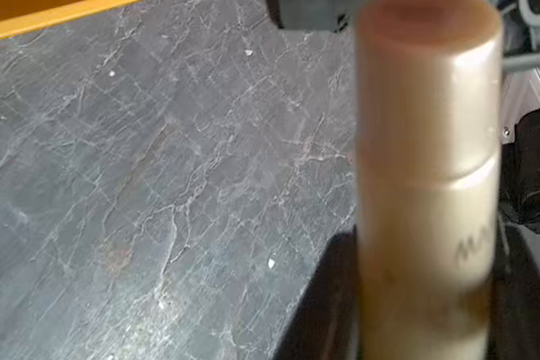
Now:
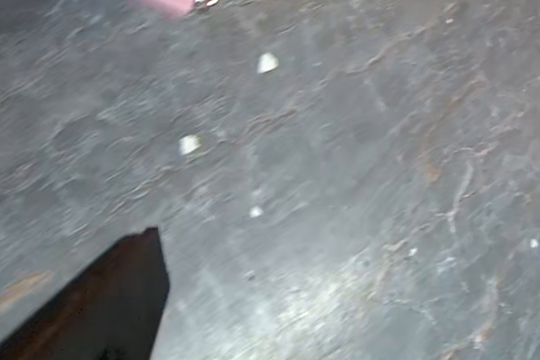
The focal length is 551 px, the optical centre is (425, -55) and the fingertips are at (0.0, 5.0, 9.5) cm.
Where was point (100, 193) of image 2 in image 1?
out of view
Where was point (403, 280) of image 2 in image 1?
out of view
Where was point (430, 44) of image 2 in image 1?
[87, 112]
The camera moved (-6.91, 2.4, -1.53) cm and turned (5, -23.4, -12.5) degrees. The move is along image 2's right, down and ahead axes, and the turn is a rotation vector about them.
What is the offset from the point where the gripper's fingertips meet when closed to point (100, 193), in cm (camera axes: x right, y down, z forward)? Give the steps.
In image 1: out of view, so can't triangulate
Depth by eye ≈ 22.1 cm
Right of the camera ≈ -13.1 cm
Down from the camera ≈ 9.3 cm
Offset = (right, down, depth) - fingertips = (-13.1, 9.3, 22.1) - (0.0, 5.0, 9.5) = (-13.1, 4.3, 12.6) cm
Would closing now pinch that exact spot? no
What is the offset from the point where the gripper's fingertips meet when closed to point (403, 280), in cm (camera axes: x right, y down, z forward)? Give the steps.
In image 1: out of view, so can't triangulate
Depth by eye ≈ 29.8 cm
Right of the camera ≈ -1.2 cm
Down from the camera ≈ 17.0 cm
Offset = (right, down, depth) - fingertips = (-1.2, 17.0, 29.8) - (0.0, 5.0, 9.5) = (-1.2, 12.0, 20.3) cm
Would closing now pinch that exact spot? no
